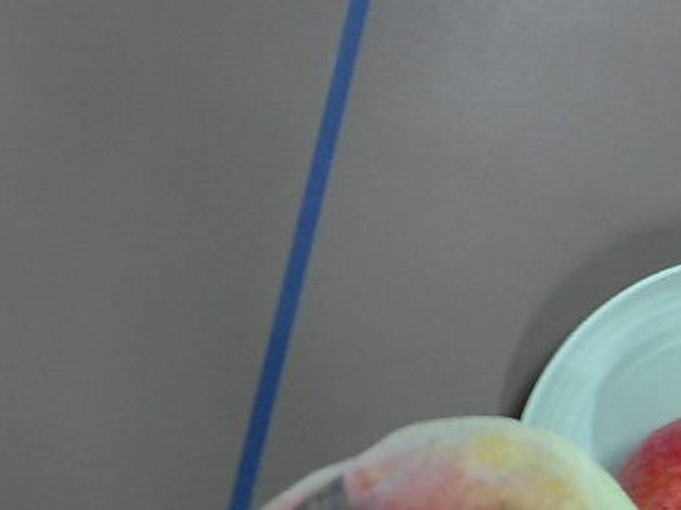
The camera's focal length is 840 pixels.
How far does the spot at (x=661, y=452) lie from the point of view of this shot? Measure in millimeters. 353
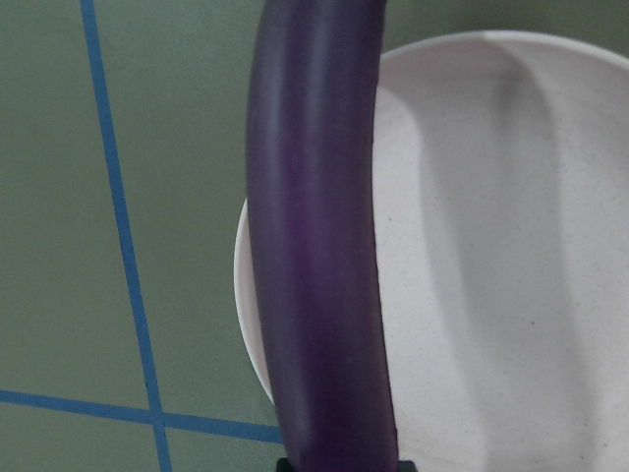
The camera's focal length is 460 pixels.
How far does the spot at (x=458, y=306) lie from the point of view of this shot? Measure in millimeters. 203
